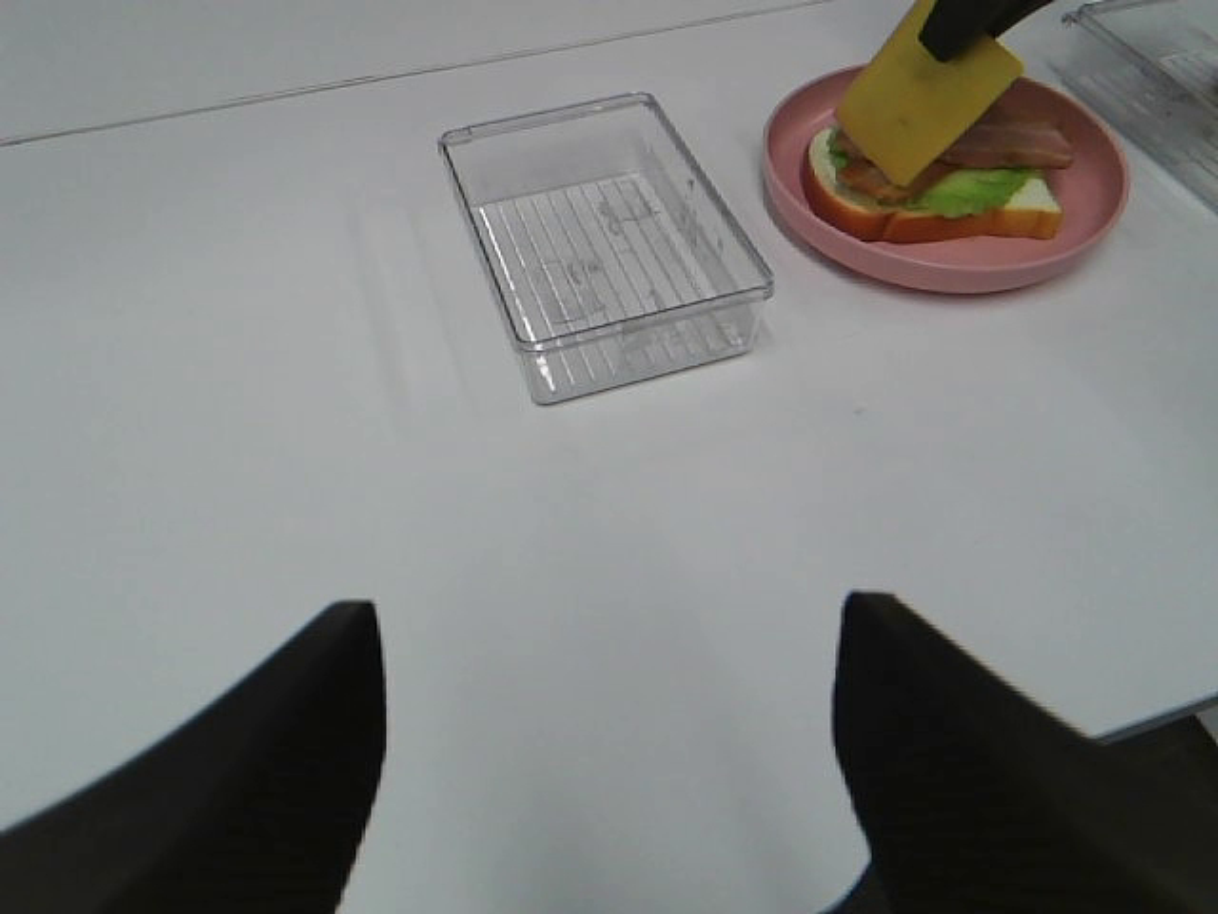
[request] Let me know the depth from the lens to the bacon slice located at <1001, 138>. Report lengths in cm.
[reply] Roughly 55.4 centimetres.
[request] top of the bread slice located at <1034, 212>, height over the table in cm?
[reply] Its top is 2.6 centimetres up.
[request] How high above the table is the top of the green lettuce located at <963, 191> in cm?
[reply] It reaches 3.0 centimetres.
